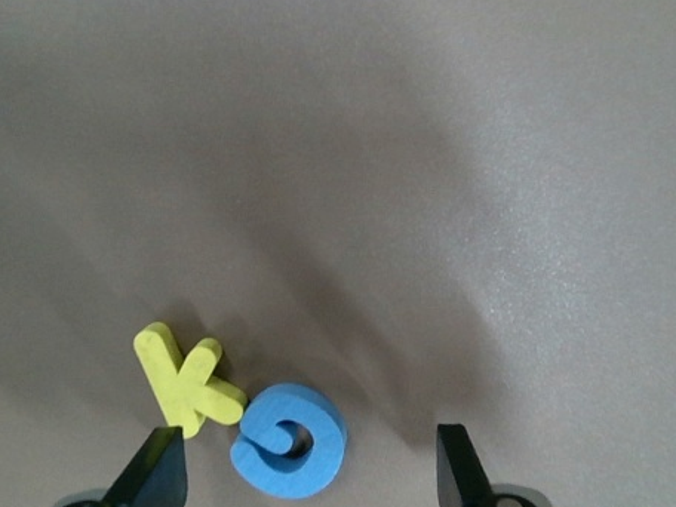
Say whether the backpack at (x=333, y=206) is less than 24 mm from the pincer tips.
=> No backpack in view, so I can't say.
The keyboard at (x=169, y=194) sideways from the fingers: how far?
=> I can't tell, because I don't see any keyboard.
